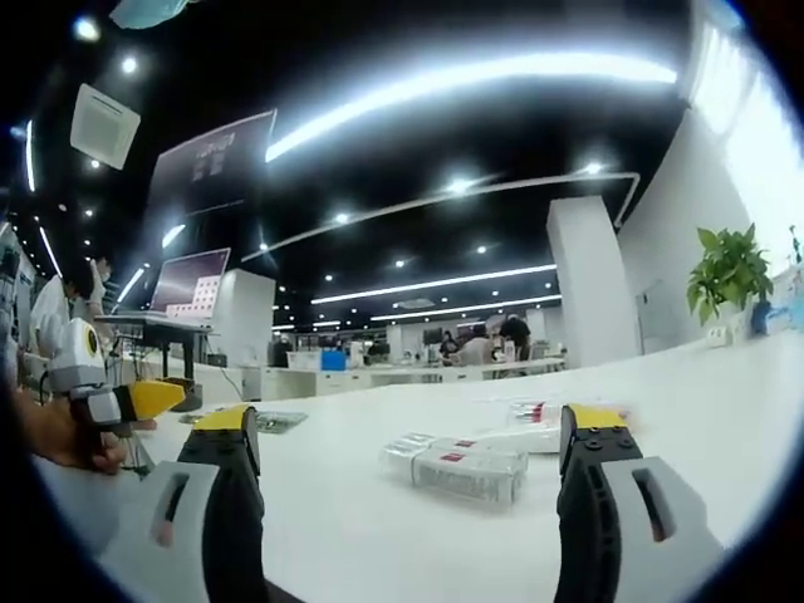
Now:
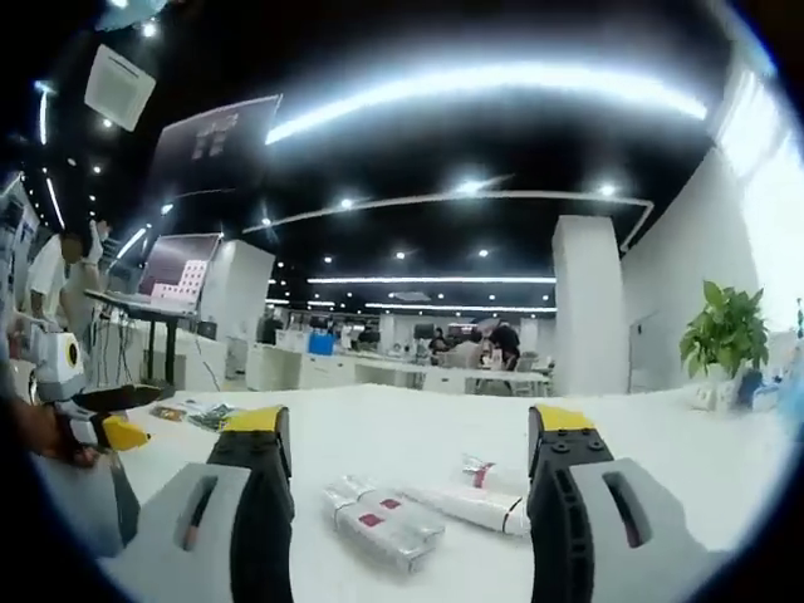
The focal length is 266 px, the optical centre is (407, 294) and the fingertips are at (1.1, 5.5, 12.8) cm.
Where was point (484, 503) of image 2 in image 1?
[554, 429]
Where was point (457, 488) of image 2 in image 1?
[518, 428]
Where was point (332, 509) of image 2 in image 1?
[404, 463]
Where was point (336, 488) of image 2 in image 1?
[398, 446]
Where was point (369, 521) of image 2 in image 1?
[454, 458]
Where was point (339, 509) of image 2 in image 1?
[415, 457]
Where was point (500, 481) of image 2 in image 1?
[556, 416]
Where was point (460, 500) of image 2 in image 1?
[527, 433]
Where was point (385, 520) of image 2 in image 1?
[465, 456]
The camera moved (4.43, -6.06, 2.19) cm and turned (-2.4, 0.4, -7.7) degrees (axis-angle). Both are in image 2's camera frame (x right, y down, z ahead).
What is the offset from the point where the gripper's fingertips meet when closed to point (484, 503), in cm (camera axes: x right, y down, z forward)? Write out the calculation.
In image 1: (554, 429)
Lens distortion: too large to triangulate
Depth by eye ≈ 19.0 cm
Right of the camera ≈ 7.4 cm
Down from the camera ≈ 20.1 cm
Offset = (right, down, depth) - fingertips = (7.4, 20.1, 19.0) - (1.1, 5.5, 12.8) = (6.3, 14.6, 6.2) cm
Is that point where the fingertips would close? no
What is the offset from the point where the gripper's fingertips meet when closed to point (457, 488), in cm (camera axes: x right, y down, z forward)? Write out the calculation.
In image 1: (518, 428)
Lens distortion: too large to triangulate
Depth by eye ≈ 23.0 cm
Right of the camera ≈ 5.5 cm
Down from the camera ≈ 21.1 cm
Offset = (right, down, depth) - fingertips = (5.5, 21.1, 23.0) - (1.1, 5.5, 12.8) = (4.4, 15.6, 10.2) cm
Is that point where the fingertips would close? no
